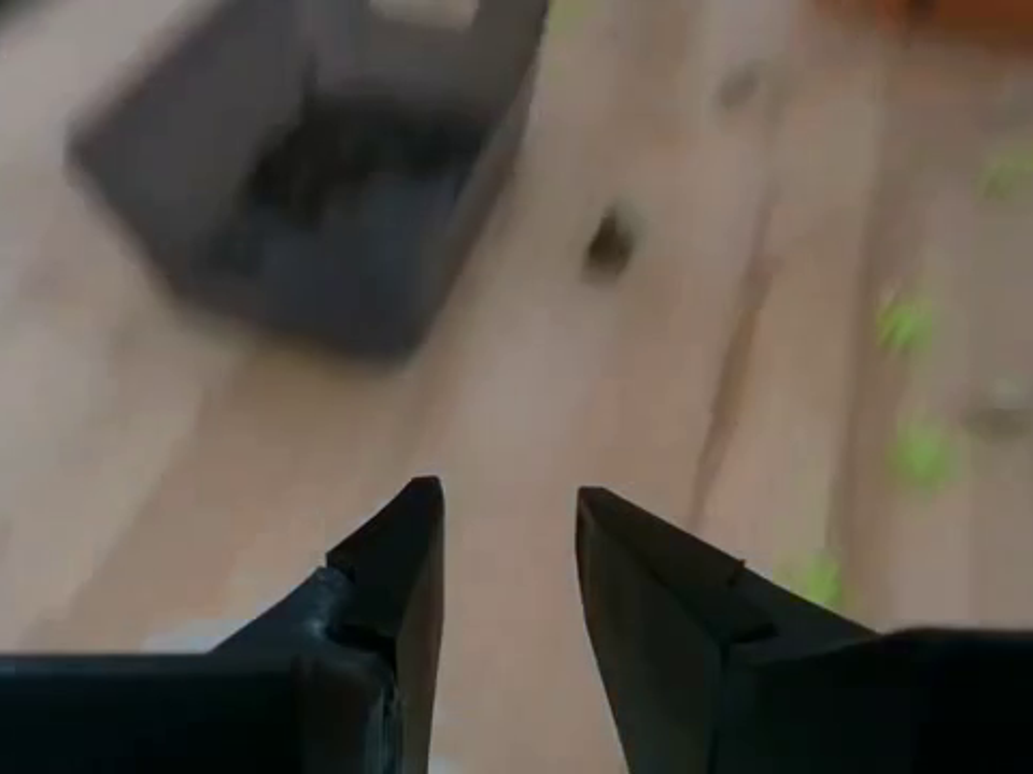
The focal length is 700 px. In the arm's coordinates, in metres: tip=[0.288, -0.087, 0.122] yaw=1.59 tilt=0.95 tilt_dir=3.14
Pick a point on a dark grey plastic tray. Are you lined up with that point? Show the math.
Dark grey plastic tray: at (444, 89)
Going straight down, the gripper lands at: (453, 690)
Error right in the image ≈ -0.002 m
Error up in the image ≈ 0.300 m
Image right, in the arm's axes = (cos(yaw), sin(yaw)) = (cos(1.59), sin(1.59)) = (-0.019, 1.000)
Image up, in the arm's axes = (-sin(yaw), cos(yaw)) = (-1.000, -0.019)
Move = error right · image right + error up · image up = -0.002 · (-0.019, 1.000) + 0.300 · (-1.000, -0.019) = (-0.300, -0.008) m
Goal = tip + move = (0.288, -0.087) + (-0.300, -0.008) = (-0.012, -0.095) m
Length of the move = √((-0.300)² + (-0.008)²) = 0.300 m
Lined up (within 0.02 m)? 0.300 ≥ 0.02, so no
